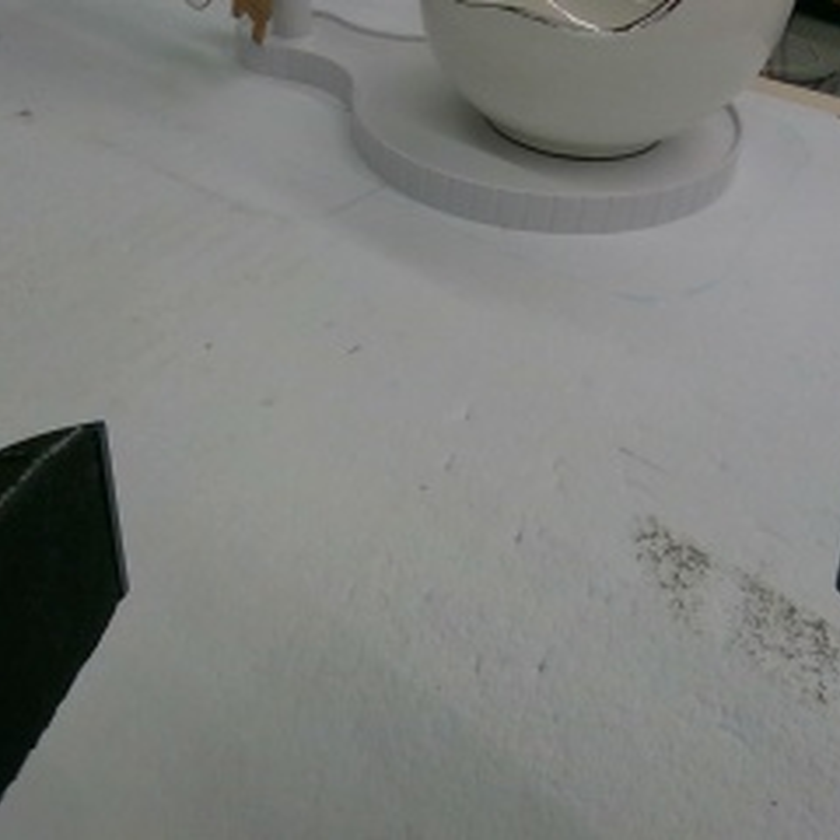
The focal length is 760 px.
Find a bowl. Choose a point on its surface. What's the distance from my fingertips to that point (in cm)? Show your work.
Where the fingertips would meet: pixel (458, 463), depth: about 11.2 cm
Bowl: pixel (593, 75), depth: about 24.9 cm
Ahead = object depth - fingertip depth = 24.9 - 11.2 = 13.7 cm
Right of the fingertips: about 5.5 cm
Down from the fingertips: about -11.9 cm
Total distance = sqrt(ahead^2 + right^2 + down^2) = sqrt(13.7^2 + 5.5^2 + (-11.9)^2) = 19.0 cm
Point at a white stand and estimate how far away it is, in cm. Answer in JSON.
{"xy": [428, 141], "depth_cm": 30.1}
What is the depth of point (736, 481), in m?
0.199
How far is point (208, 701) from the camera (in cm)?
15.5
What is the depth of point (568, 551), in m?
0.183
